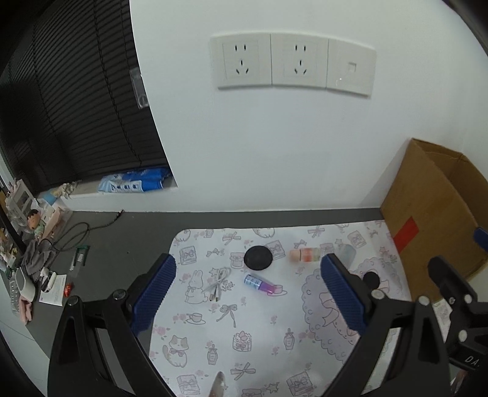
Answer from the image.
- The socket plate at [293, 64] is how far from the patterned mat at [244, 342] in centimetres? Answer in JSON.
- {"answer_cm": 43.4}
- What's the straight distance from the dark desk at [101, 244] over to the blue-and-purple tube at [263, 283] in centimetres? Answer in JSON.
- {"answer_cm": 44.8}
- Looking at the large black disc, how wide is it in centimetres? Answer in JSON.
- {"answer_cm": 5.6}
